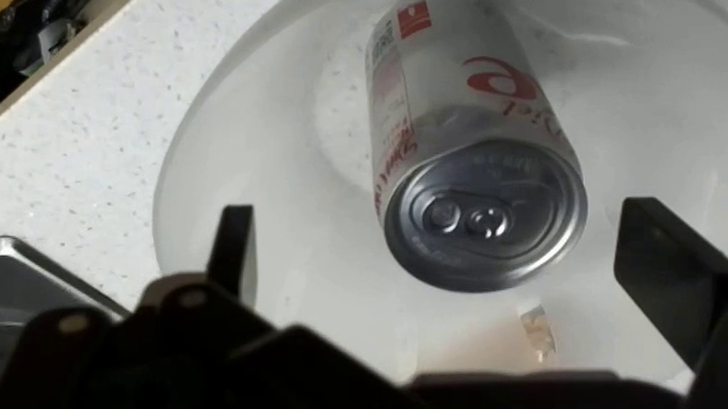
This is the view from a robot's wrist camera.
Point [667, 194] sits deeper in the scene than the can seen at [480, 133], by 94 millimeters.
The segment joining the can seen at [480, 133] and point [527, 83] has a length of 35 millimeters.
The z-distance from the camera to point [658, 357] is 264 millimeters.
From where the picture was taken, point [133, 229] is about 326 millimeters away.
